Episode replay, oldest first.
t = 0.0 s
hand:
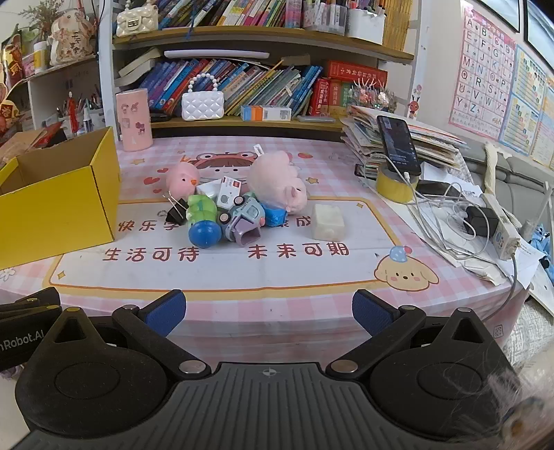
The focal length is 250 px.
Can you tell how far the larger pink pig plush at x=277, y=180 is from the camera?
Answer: ~37.0cm
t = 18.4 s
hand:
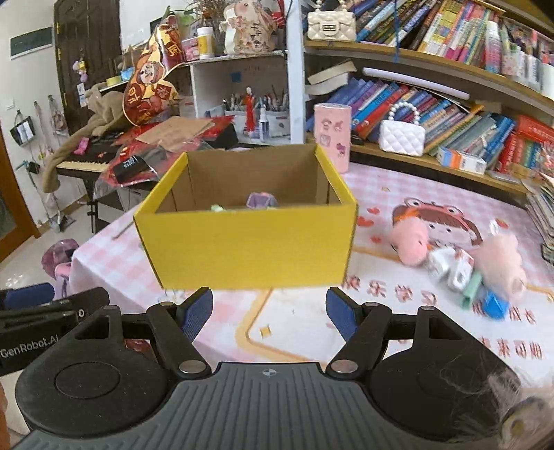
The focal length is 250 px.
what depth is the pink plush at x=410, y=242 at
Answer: ~31.9cm
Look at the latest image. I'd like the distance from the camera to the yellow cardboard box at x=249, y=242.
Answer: ~27.1cm
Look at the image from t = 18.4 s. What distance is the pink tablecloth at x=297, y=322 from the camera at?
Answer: ~27.5cm
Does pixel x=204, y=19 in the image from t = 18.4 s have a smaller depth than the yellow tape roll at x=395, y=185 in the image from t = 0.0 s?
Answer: No
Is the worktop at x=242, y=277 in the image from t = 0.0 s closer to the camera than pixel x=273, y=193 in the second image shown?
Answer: Yes
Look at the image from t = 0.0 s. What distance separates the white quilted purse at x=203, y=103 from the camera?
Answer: ~66.2cm
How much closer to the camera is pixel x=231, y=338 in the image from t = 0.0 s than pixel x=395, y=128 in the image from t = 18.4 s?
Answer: 32.3cm
